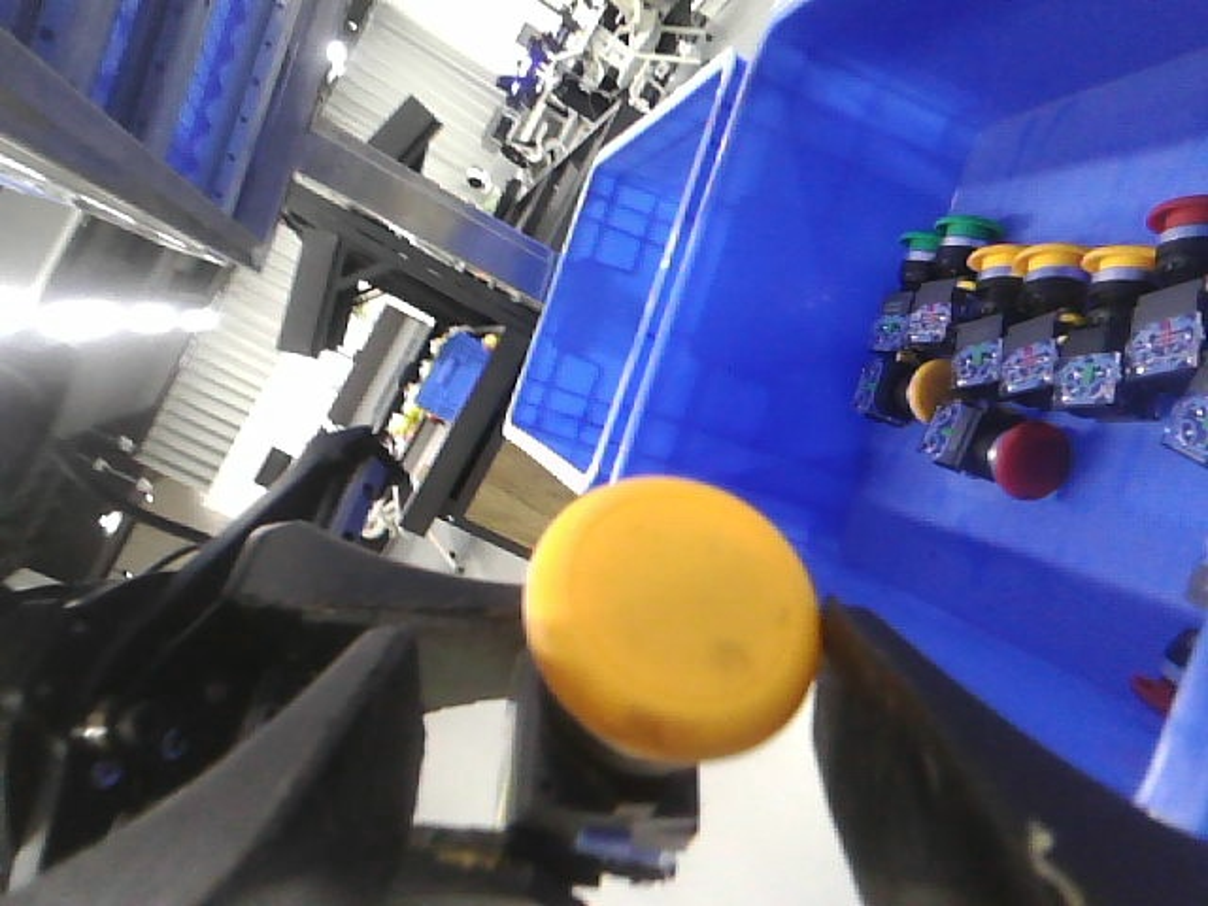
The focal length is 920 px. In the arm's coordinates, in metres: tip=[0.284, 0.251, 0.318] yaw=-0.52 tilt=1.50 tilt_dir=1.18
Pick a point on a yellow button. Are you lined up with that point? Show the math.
Yellow button: at (672, 627)
Going straight down, the gripper lands at: (616, 684)
Error right in the image ~ 0.013 m
Error up in the image ~ -0.003 m
Image right, in the arm's axes = (cos(yaw), sin(yaw)) = (cos(-0.52), sin(-0.52)) = (0.868, -0.497)
Image up, in the arm's axes = (-sin(yaw), cos(yaw)) = (0.497, 0.868)
Move = error right * image right + error up * image up = 0.013 * (0.868, -0.497) + (-0.003) * (0.497, 0.868) = (0.010, -0.009) m
New position = tip + move = (0.284, 0.251) + (0.010, -0.009) = (0.294, 0.242) m
Distance to move = sqrt(0.010**2 + (-0.009)**2) = 0.013 m
Lined up (within 0.02 m)? 0.013 < 0.02, so yes
